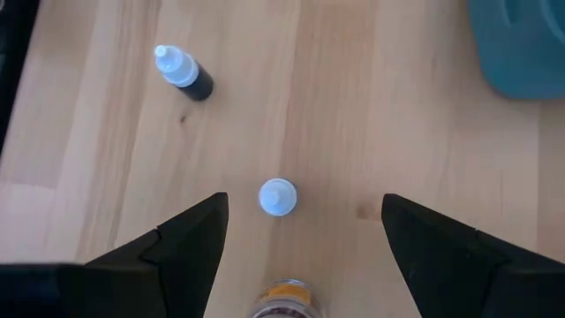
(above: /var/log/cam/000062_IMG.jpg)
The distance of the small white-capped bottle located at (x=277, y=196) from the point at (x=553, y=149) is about 155 mm.
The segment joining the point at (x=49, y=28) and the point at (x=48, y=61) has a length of 24 mm.
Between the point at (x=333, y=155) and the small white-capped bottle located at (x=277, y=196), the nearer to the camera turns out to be the small white-capped bottle located at (x=277, y=196).
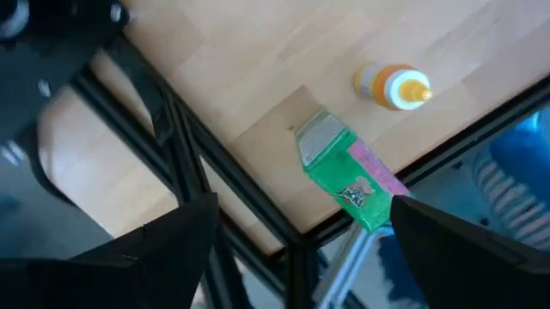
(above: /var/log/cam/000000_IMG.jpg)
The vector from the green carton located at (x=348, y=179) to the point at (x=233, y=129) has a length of 158 mm.
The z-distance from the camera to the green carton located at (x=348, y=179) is 183 mm.
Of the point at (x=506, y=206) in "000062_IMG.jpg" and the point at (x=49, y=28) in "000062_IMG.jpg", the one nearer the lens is the point at (x=506, y=206) in "000062_IMG.jpg".
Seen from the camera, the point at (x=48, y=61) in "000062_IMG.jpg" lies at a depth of 196 mm.
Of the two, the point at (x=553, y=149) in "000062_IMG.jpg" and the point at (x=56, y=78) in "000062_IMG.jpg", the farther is the point at (x=56, y=78) in "000062_IMG.jpg".
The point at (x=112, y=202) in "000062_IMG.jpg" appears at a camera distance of 178 mm.
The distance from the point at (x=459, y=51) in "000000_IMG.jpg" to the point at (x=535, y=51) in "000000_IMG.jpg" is 73 mm.
